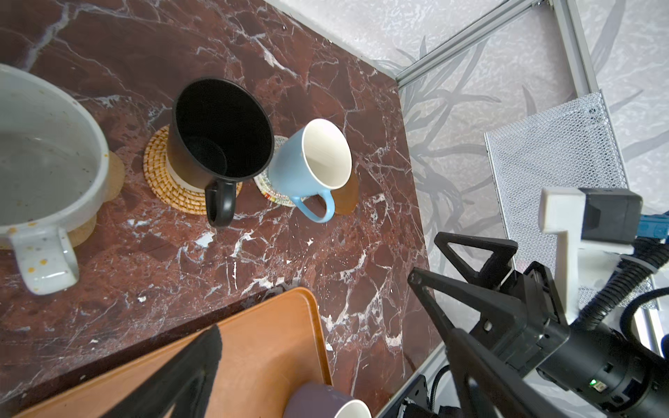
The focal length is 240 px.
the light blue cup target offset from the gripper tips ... left: 1.7 cm, then up: 0.5 cm, then forward: 28.0 cm
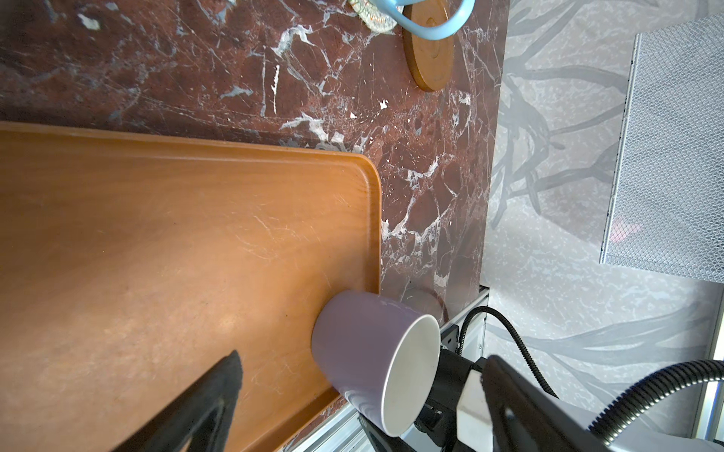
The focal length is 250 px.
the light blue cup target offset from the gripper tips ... right: 5.6 cm, then up: 12.2 cm, then forward: 16.9 cm
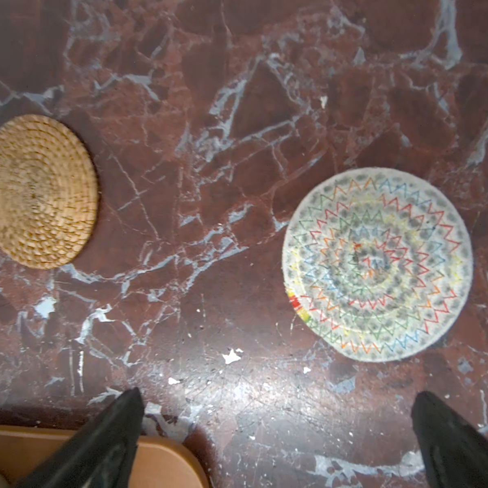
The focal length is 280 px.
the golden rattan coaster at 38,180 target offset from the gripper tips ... left: 17.2 cm, then up: 3.6 cm, then forward: 14.4 cm
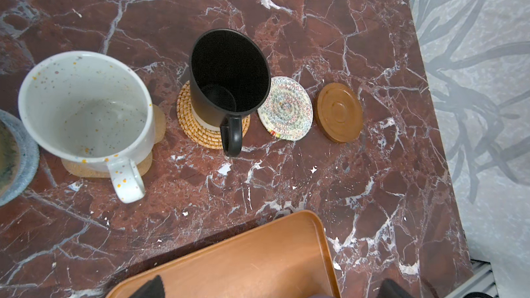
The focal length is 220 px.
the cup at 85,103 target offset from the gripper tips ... left: 20.5 cm, then up: 3.4 cm, then forward: 19.4 cm
